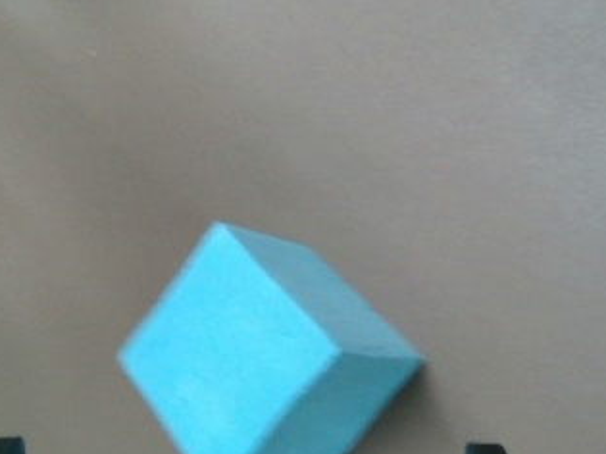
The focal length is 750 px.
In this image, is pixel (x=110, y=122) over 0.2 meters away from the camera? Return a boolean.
true
